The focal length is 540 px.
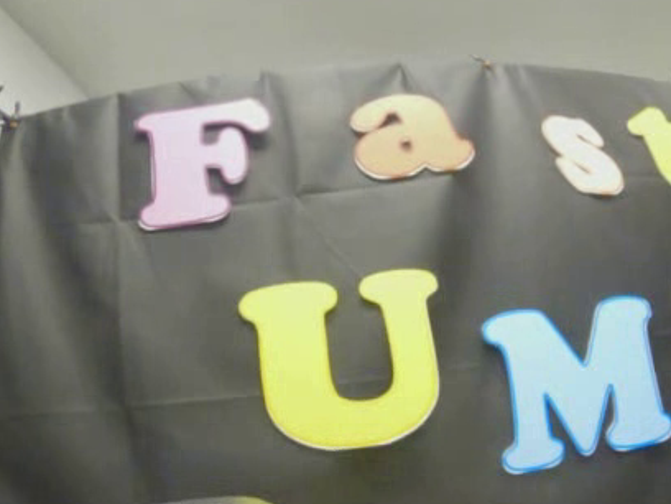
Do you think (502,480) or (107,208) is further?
(107,208)

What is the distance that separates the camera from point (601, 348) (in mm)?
914

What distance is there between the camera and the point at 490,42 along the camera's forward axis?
8.323 feet

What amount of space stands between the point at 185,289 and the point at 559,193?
83.0 cm

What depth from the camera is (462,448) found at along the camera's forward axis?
2.698 feet

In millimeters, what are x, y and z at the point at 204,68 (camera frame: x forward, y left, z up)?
(2848, 680, 1241)

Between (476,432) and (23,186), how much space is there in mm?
1154

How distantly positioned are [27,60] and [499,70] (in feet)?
7.581

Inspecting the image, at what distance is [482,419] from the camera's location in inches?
33.33

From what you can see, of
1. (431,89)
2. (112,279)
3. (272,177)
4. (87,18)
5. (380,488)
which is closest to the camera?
(380,488)

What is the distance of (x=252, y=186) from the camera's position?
43.51 inches

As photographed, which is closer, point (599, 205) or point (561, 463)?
point (561, 463)

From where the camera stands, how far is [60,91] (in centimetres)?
261.0

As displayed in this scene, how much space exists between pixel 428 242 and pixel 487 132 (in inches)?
15.31

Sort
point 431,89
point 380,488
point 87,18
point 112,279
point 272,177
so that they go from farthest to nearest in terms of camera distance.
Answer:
point 87,18 → point 431,89 → point 272,177 → point 112,279 → point 380,488

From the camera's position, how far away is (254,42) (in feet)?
8.775

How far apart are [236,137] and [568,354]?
2.824 ft

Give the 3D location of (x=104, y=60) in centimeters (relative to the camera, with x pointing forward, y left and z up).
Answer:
(272.9, 124.9, 135.8)

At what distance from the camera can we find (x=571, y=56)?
2.501 meters

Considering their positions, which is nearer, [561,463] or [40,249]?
[561,463]

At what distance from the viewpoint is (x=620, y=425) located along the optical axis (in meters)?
0.856

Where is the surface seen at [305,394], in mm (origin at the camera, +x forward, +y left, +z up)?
(849, 47, -268)

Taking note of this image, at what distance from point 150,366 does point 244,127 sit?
26.13 inches
